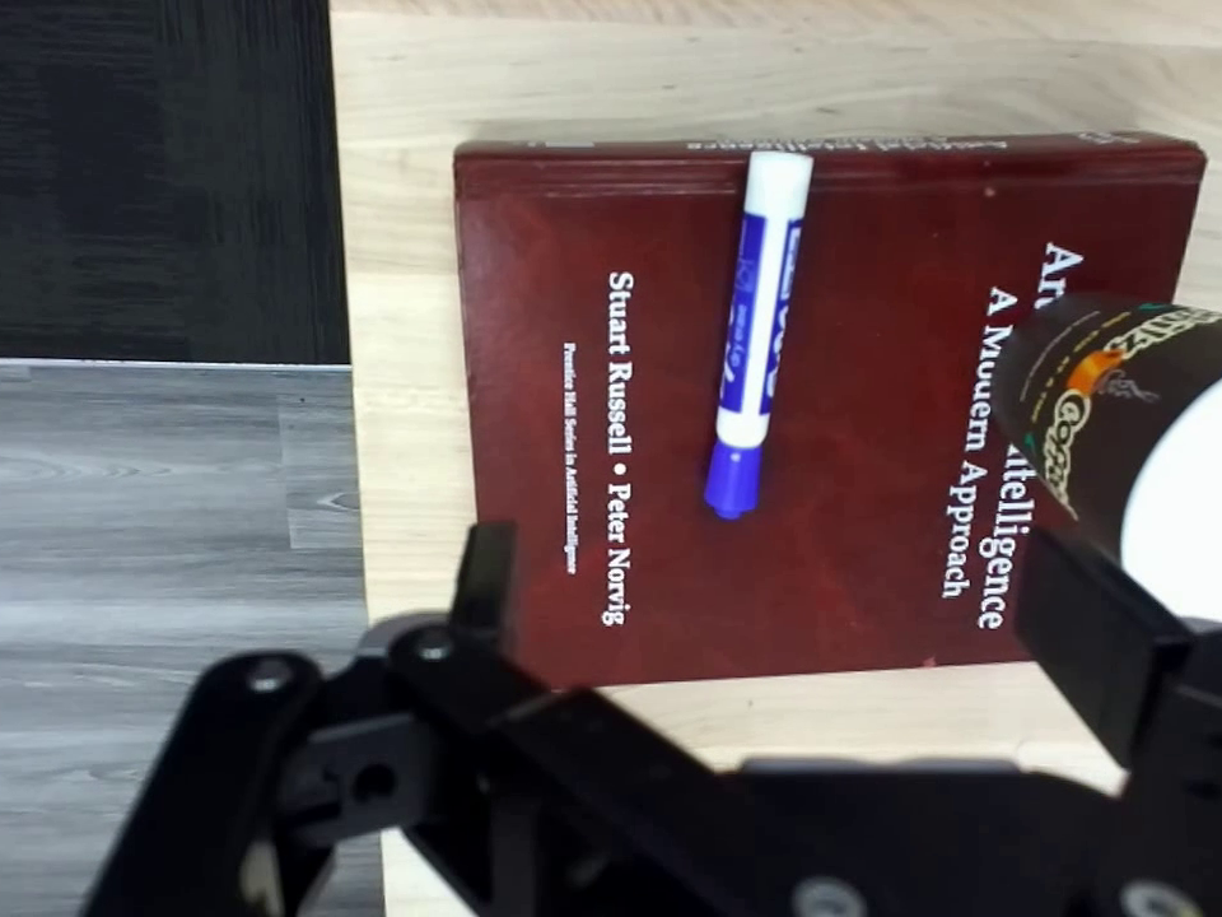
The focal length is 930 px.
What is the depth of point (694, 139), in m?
0.324
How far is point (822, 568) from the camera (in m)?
0.349
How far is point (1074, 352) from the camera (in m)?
0.277
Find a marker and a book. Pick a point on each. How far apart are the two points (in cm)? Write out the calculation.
Marker: pixel (758, 333), depth ≈ 29.4 cm
Book: pixel (871, 428), depth ≈ 32.8 cm
Offset across the image ≈ 5.4 cm
Depth offset = 32.8 - 29.4 = 3.4 cm
Total distance = √(offset across the image² + depth offset²) = √(5.4² + 3.4²) = 6.4 cm
